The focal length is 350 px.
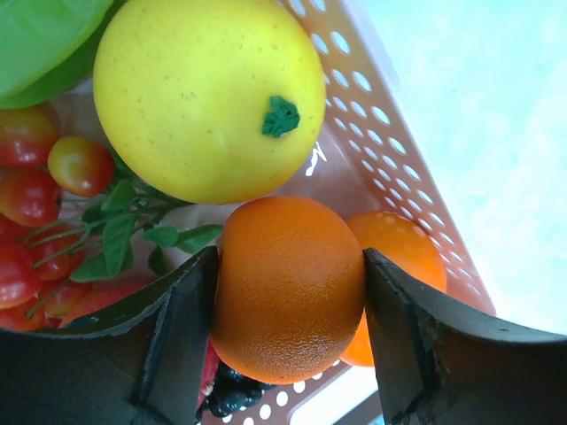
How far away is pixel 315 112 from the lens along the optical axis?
0.386ft

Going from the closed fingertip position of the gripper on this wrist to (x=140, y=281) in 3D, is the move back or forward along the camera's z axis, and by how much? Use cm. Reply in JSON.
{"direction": "forward", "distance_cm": 3.2}

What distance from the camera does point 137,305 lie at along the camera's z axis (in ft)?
0.29

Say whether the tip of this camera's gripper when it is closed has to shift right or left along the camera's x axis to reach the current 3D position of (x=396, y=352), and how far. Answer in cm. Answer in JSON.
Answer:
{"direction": "right", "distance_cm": 3.0}

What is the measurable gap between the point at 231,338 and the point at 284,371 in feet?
0.07

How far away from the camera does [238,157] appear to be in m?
0.11

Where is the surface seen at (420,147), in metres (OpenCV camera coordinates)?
(0.046, -0.023, 0.120)

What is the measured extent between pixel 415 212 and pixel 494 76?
11.2 centimetres

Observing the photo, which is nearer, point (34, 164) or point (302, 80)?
point (302, 80)

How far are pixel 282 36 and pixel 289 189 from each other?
10.4cm

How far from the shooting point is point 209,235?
0.18m

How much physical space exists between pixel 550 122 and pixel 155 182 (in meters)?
0.27

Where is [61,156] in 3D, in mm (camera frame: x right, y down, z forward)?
(-89, -22, 134)

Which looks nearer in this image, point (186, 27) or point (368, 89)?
point (186, 27)

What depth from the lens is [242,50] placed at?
98mm

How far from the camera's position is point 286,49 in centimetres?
10.4

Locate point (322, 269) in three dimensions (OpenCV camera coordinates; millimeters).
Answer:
(12, 19, 117)

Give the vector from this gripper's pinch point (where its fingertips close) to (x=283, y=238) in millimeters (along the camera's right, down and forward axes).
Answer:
(-3, -10, -29)

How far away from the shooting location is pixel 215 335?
125 mm

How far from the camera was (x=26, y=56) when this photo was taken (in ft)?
0.33

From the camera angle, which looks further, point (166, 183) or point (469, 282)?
point (469, 282)

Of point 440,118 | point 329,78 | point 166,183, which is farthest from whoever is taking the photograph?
point 440,118

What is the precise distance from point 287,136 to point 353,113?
0.05 metres

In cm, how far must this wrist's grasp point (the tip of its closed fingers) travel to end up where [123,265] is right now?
7.8

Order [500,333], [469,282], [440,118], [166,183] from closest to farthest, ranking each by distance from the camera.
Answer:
[500,333] < [166,183] < [469,282] < [440,118]

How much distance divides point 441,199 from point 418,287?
4.9 centimetres

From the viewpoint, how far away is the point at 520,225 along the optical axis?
0.28 meters
